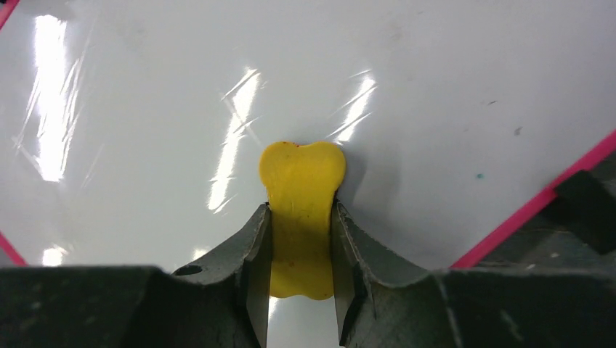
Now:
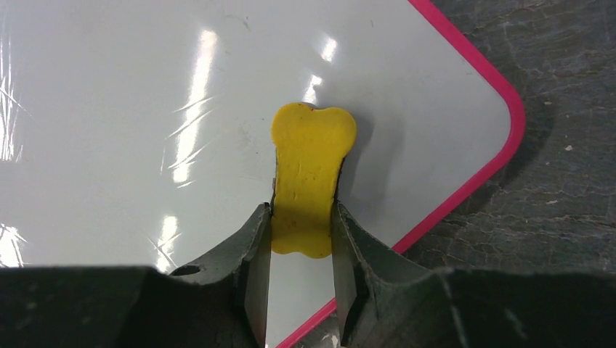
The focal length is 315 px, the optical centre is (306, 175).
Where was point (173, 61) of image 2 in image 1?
out of view
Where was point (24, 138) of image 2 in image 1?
[156, 43]
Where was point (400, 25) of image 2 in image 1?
out of view
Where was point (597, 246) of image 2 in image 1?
out of view
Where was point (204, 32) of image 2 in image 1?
out of view
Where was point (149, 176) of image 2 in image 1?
[289, 75]
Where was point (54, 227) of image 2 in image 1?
[168, 143]
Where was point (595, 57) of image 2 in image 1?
out of view
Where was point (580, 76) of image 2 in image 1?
out of view
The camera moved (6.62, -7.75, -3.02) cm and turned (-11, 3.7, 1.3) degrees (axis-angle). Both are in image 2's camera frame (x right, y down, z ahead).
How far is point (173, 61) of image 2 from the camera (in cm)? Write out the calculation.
Same point in image 1: out of view, so can't triangulate
Depth: about 15.4 cm
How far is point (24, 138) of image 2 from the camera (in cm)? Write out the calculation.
Same point in image 1: (156, 43)
Lens distortion: small
Corrected for the turn = (156, 43) rotated by (11, -3.7, -1.3) degrees = (107, -38)
Parallax in y = -38 - 138 = -176 px
Pixels from centre = -38 - 175 = -213 px
Depth = (focal length * move down - pixels from centre * move ahead) / parallax = (315 * (-7.75) - (-213) * (-3.02)) / (-176) = (-2441.25 - 643.26) / (-176) = -3084.51 / (-176) = 17.5 cm
